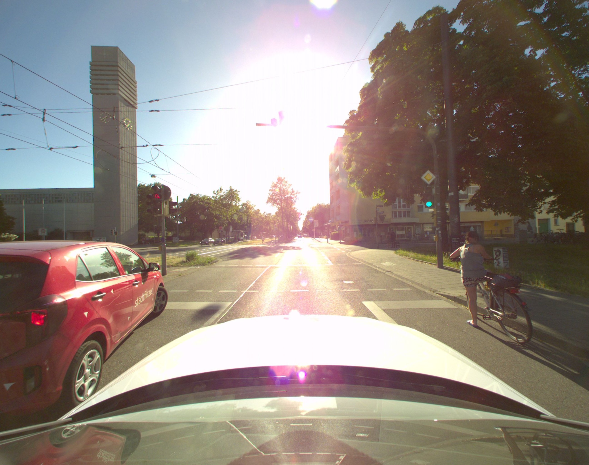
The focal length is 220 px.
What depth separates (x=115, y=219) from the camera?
43.6m

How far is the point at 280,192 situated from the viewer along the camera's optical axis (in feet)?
148

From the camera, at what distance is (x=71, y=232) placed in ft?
185

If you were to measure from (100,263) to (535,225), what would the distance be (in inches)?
2200

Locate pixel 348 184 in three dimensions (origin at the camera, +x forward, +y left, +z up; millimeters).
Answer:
(13799, -3087, 2856)

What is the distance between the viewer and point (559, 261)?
29.2 ft

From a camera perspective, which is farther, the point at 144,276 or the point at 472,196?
the point at 472,196

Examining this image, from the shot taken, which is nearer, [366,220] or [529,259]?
[529,259]

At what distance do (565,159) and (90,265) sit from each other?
13923 millimetres

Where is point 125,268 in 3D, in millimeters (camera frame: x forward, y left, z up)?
(3004, 2367, -506)

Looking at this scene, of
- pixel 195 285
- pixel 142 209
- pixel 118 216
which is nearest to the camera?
pixel 195 285

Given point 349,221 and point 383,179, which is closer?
point 383,179

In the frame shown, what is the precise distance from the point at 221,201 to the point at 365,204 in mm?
28853

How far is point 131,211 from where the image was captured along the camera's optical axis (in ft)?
154

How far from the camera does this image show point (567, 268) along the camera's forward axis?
22.3 ft

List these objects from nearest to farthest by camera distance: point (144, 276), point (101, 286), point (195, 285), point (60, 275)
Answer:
1. point (60, 275)
2. point (101, 286)
3. point (144, 276)
4. point (195, 285)

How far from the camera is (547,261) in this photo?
877cm

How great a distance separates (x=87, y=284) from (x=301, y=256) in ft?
42.4

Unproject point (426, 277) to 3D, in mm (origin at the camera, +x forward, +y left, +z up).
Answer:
(7061, -4102, -1471)

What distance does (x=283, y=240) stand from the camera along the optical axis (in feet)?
149

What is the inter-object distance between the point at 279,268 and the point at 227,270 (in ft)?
7.40

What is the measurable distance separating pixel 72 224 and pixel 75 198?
673 centimetres

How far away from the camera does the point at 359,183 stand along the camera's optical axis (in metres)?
14.5
